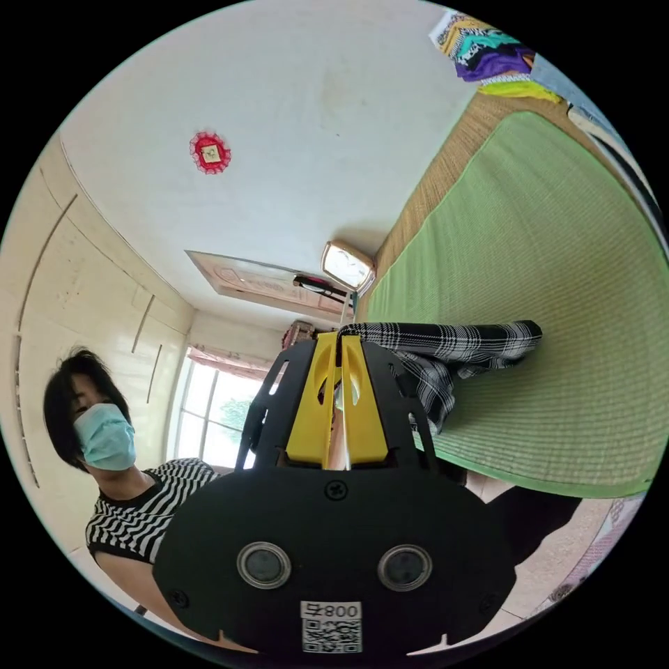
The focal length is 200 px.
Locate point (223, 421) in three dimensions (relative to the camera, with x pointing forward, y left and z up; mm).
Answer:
(3121, 2043, -1515)

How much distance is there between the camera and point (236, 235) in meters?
1.188

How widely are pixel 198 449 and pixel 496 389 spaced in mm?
4482

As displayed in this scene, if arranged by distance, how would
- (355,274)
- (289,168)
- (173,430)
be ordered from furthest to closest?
1. (173,430)
2. (355,274)
3. (289,168)

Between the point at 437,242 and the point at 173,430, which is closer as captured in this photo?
the point at 437,242

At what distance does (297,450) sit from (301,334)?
257.4cm

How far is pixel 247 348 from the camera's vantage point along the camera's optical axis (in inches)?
124.44

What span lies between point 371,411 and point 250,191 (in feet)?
3.967

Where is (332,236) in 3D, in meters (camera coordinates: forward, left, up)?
(1.089, 0.001, 0.630)

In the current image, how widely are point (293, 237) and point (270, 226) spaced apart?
171 millimetres

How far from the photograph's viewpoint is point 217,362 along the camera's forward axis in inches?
120.96

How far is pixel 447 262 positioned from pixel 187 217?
1624 millimetres

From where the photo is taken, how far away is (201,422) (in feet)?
10.065

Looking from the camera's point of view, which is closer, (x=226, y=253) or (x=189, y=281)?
(x=226, y=253)

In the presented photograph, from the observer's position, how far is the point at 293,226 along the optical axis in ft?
3.457

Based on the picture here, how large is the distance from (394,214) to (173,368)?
13.027ft

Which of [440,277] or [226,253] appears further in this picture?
[226,253]

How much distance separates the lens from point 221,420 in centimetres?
312.0

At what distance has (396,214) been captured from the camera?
835mm

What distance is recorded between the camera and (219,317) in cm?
316.7

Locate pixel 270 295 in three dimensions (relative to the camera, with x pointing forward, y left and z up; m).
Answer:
(2.291, 0.773, 0.548)

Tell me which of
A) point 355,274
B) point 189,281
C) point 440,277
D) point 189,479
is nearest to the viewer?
point 189,479

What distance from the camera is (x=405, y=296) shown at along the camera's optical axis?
652 millimetres
